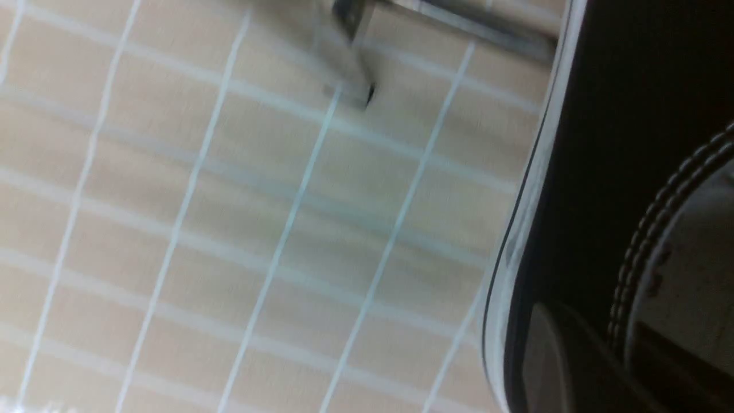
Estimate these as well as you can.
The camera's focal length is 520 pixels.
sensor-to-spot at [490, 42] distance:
231mm
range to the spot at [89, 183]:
245mm
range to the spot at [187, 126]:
239mm
